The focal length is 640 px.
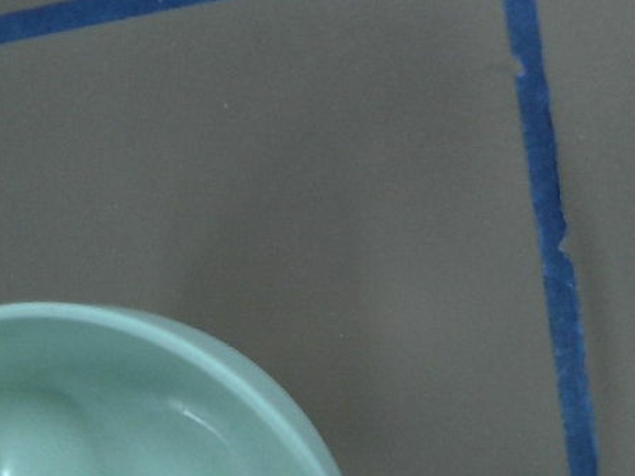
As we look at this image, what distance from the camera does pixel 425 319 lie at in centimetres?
21.4

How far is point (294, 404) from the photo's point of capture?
8.36 inches

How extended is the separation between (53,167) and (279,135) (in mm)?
80

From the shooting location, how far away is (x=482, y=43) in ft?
0.672

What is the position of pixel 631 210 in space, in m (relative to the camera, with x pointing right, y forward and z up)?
(0.099, 0.205, 0.009)

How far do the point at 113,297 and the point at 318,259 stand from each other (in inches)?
2.89

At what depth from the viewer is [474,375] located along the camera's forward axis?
0.214 metres

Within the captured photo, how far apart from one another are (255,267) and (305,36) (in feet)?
0.257

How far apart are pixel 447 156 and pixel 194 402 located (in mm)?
113

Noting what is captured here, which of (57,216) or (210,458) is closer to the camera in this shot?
(210,458)

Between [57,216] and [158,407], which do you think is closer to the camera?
[158,407]

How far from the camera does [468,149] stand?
20.8 centimetres

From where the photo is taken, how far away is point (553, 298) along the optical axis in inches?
8.25

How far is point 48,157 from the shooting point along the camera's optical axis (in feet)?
0.731

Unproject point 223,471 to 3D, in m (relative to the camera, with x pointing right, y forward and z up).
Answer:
(-0.030, 0.204, -0.074)

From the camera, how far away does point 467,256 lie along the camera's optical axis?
211 millimetres

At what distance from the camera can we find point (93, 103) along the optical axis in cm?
21.9

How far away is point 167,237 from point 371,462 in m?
0.104

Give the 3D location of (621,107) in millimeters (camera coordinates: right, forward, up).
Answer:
(95, 202, 41)

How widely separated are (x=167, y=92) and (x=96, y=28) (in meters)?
0.033
